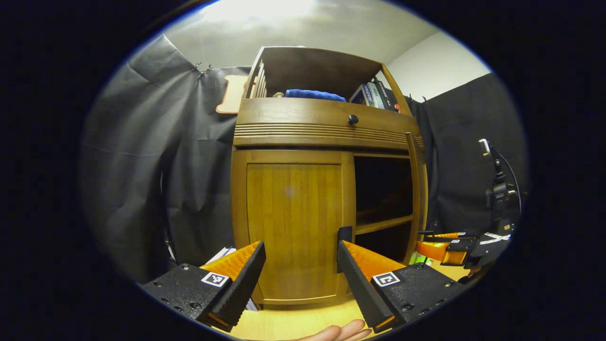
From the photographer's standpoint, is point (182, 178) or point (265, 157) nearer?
point (265, 157)

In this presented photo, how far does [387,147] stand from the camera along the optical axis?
1.107 ft

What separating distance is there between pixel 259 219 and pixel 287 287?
0.707 ft

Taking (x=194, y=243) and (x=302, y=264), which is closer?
(x=302, y=264)

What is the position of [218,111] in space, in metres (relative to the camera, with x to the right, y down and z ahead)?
(-0.438, -0.366, 0.642)

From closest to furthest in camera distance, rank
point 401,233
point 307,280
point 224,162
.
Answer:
1. point 307,280
2. point 401,233
3. point 224,162

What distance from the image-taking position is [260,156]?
0.968ft

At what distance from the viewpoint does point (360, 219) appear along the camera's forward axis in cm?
44.9

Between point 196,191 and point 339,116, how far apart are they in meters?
0.656

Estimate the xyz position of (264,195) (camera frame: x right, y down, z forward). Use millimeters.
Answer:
(-75, 49, 288)

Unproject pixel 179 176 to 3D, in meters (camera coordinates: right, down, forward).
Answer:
(-0.532, 0.015, 0.495)

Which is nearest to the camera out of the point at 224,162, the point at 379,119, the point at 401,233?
the point at 379,119

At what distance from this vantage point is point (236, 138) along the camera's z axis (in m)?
0.290

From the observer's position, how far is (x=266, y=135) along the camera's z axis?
0.302 meters

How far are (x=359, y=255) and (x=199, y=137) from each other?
2.582 feet

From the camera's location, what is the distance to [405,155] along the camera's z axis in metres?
0.362

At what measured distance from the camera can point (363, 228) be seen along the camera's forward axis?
343 mm

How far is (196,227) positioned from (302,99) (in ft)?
2.333

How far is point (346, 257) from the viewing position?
0.109 m

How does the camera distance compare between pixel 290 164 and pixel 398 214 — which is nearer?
pixel 290 164

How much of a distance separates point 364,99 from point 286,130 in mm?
455

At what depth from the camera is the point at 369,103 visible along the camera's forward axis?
510 mm

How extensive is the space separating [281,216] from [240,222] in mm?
85
